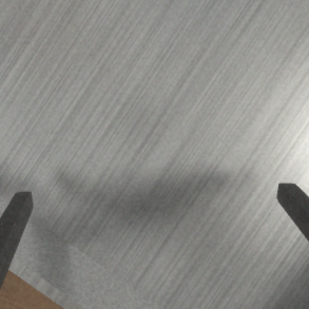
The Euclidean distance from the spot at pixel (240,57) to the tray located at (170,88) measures 3.1 centimetres.
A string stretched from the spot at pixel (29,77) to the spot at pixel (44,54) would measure 1.1 centimetres.
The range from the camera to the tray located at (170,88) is 13.1 centimetres.
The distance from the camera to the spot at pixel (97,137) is 13.2 centimetres.
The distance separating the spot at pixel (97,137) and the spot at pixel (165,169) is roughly 3.0 centimetres.
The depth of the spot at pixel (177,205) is 13.6 centimetres.
